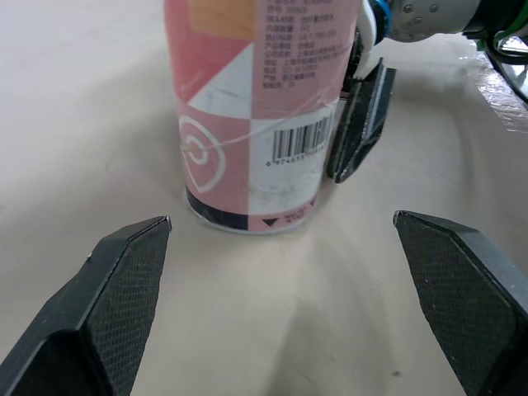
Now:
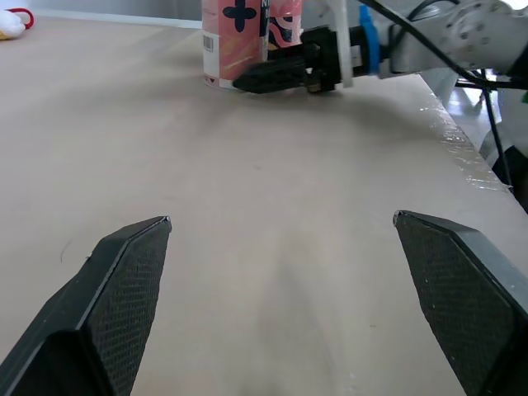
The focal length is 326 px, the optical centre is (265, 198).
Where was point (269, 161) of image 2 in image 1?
hidden
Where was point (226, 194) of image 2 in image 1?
hidden
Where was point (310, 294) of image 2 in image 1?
[335, 215]
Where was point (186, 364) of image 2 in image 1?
[215, 264]
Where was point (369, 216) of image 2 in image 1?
[399, 151]
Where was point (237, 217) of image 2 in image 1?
hidden
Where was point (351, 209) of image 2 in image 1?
[381, 145]
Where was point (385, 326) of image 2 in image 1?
hidden
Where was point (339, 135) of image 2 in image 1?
hidden
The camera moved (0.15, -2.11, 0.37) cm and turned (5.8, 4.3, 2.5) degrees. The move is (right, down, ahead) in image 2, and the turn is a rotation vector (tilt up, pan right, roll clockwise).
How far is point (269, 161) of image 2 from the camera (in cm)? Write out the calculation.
In image 1: hidden, so can't triangulate
Estimated depth ≈ 23.7 cm
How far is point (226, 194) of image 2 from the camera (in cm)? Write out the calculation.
In image 1: hidden, so can't triangulate
Estimated depth ≈ 20.3 cm
